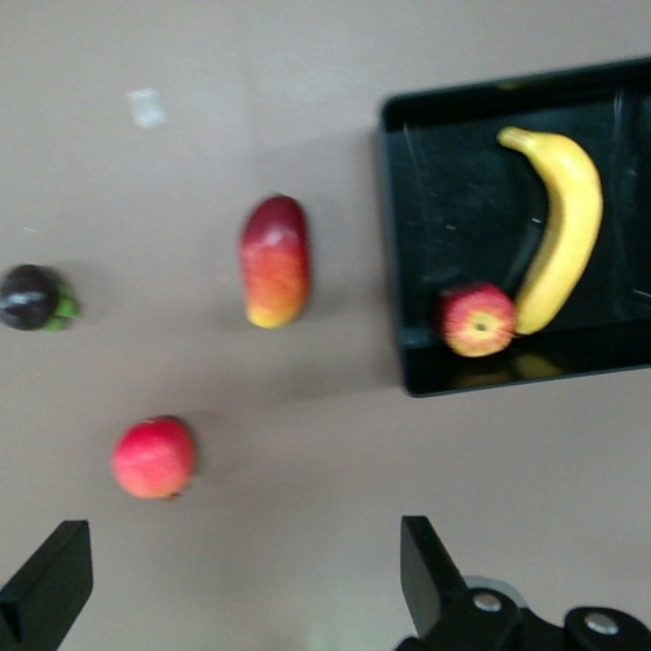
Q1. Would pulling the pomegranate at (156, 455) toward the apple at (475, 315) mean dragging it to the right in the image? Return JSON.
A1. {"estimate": "yes"}

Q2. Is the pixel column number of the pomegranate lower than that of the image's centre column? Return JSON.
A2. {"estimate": "yes"}

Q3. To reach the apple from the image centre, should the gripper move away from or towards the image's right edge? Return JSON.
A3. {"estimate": "towards"}

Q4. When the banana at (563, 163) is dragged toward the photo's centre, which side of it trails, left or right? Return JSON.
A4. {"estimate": "right"}

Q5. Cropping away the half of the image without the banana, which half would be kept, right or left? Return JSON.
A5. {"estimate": "right"}

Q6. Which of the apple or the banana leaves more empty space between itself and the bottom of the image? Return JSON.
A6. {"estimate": "the banana"}

